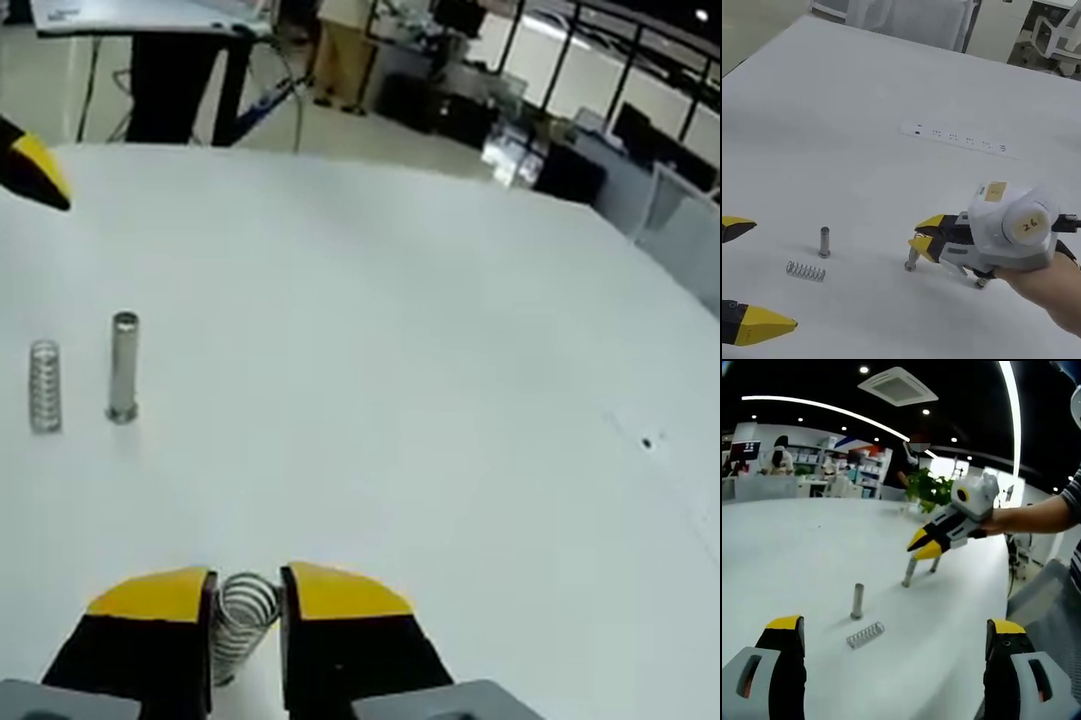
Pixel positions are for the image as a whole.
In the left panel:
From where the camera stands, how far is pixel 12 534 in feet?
0.512

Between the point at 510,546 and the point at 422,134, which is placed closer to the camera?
the point at 510,546

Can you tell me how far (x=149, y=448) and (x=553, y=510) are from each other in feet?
0.749

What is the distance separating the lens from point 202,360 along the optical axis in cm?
27.3

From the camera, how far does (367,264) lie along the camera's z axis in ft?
1.401

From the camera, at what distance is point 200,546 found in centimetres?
18.9

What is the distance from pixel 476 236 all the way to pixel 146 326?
42.5 centimetres

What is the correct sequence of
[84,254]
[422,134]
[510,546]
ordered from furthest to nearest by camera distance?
[422,134] > [84,254] > [510,546]

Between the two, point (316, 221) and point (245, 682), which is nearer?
point (245, 682)

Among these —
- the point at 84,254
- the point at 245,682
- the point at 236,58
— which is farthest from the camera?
the point at 236,58

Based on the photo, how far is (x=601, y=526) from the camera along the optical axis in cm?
28.3

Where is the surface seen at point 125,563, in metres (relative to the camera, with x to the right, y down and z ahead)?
(-0.087, 0.081, 0.170)

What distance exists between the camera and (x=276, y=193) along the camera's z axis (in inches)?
19.30

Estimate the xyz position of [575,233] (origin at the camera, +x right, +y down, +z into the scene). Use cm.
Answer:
(37.4, -20.5, 78.7)

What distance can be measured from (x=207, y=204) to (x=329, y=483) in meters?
0.297

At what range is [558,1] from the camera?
4.495 m

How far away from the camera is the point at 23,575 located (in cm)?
14.6

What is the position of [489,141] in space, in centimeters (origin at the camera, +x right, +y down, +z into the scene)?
(152.1, -231.5, 509.2)

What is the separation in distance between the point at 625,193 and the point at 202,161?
4.509m

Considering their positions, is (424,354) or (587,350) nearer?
(424,354)

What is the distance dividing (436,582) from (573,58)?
617.3 cm

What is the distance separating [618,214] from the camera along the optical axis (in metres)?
4.043

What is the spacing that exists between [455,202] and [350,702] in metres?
0.664
